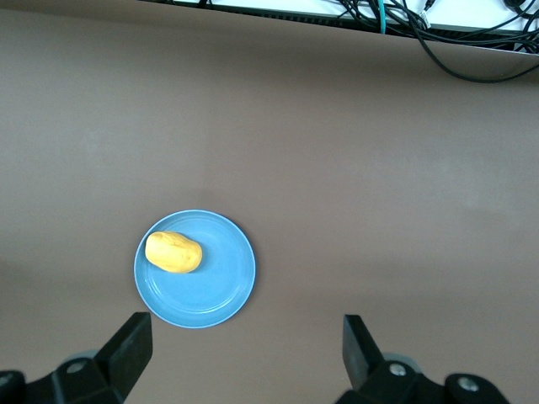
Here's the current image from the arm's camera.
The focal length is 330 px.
(1) Moving the lumpy yellow potato which way, left or right, would make it less off-centre in the picture?
Solution: right
(2) If the robot shifts sideways to the camera's right, does it go toward or away from the lumpy yellow potato?
Solution: away from
